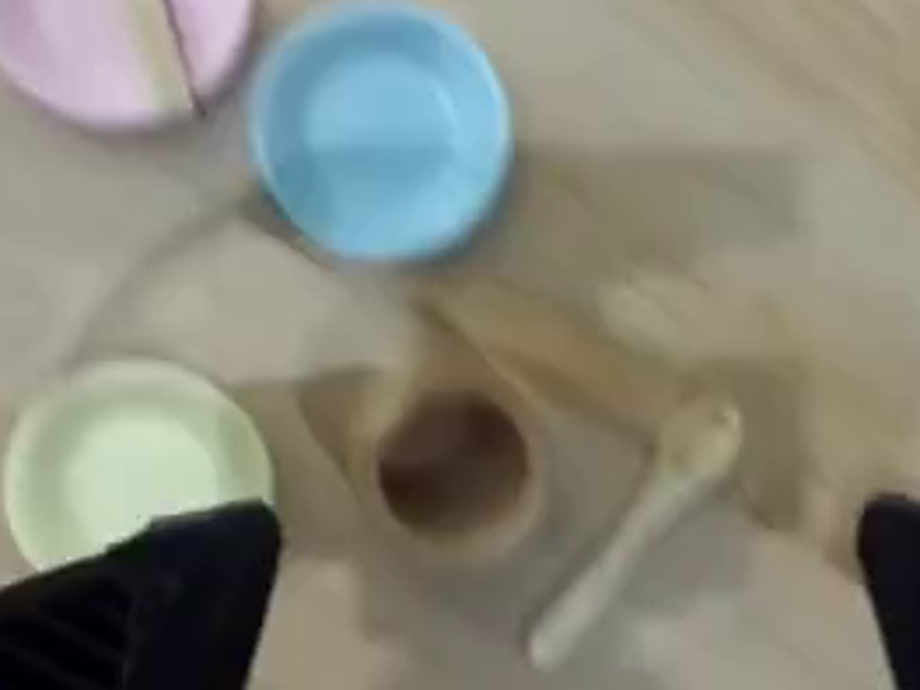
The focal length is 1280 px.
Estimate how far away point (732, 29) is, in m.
0.421
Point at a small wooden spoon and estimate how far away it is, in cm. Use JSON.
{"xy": [701, 439], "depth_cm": 43.7}
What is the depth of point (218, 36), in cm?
38.0
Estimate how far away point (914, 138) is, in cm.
43.9
